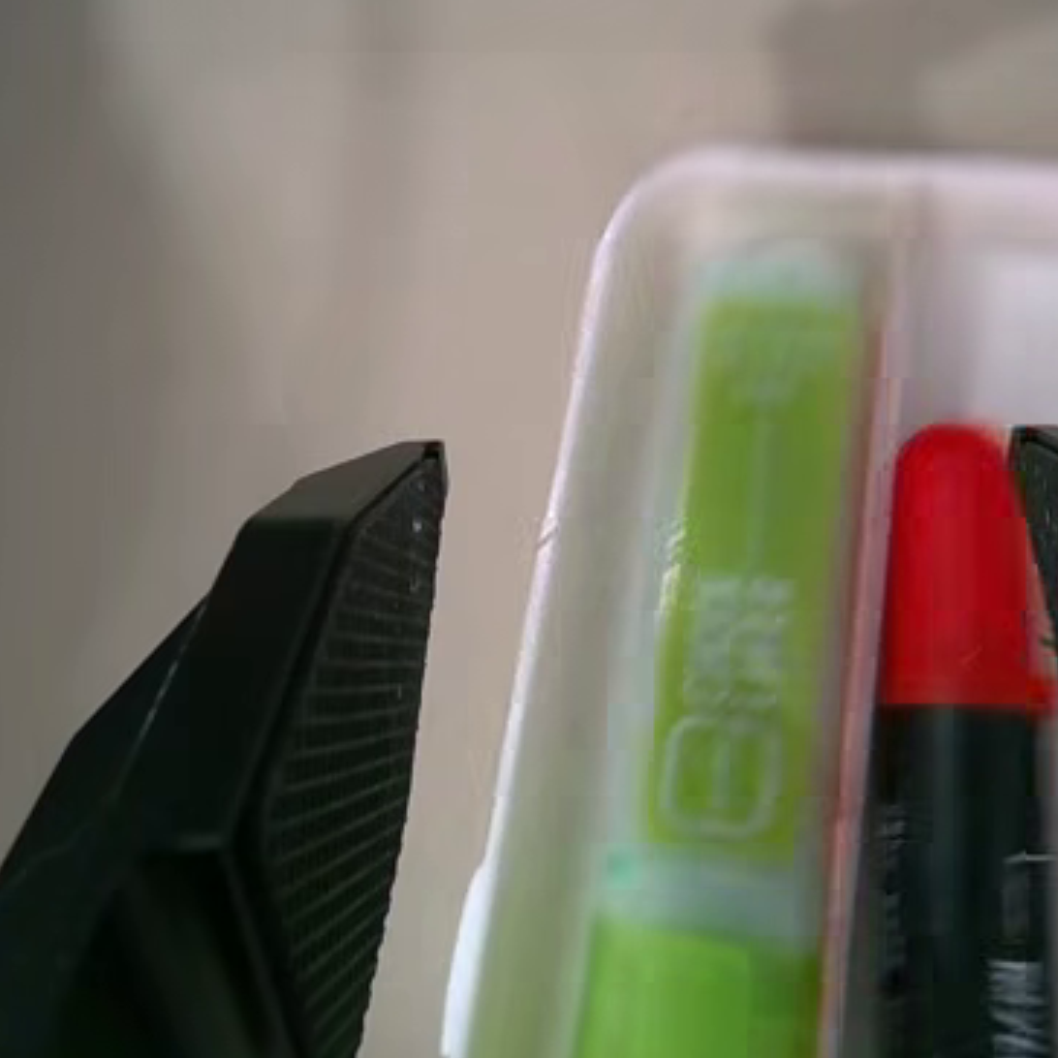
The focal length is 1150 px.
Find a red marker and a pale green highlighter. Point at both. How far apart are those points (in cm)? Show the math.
Red marker: at (960, 684), depth ≈ 12.5 cm
Pale green highlighter: at (701, 980), depth ≈ 12.2 cm
Offset across the image ≈ 4.2 cm
Depth offset = 12.5 - 12.2 = 0.3 cm
Distance = √(offset across the image² + depth offset²) = √(4.2² + 0.3²) = 4.2 cm
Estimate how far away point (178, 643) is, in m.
0.069
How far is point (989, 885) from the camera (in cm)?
12.0
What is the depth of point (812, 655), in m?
0.130
